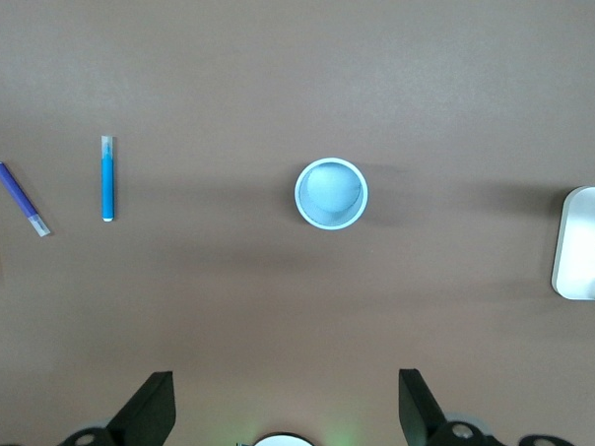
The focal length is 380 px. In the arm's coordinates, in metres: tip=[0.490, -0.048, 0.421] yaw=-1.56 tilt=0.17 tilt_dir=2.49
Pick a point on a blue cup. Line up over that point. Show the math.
Blue cup: at (332, 193)
Spot straight below the gripper: (332, 208)
Gap right in the image ≈ 0.000 m
Gap up in the image ≈ 0.021 m
Image right, in the arm's axes = (cos(yaw), sin(yaw)) = (cos(-1.56), sin(-1.56)) = (0.011, -1.000)
Image up, in the arm's axes = (-sin(yaw), cos(yaw)) = (1.000, 0.011)
Move = gap right · image right + gap up · image up = 0.000 · (0.011, -1.000) + 0.021 · (1.000, 0.011) = (0.021, 0.000) m
New position = tip + move = (0.490, -0.048) + (0.021, 0.000) = (0.511, -0.048) m
Distance to move = √(0.021² + 0.000²) = 0.021 m
Lined up to begin with (within 0.02 m)? 0.021 ≥ 0.02, so no
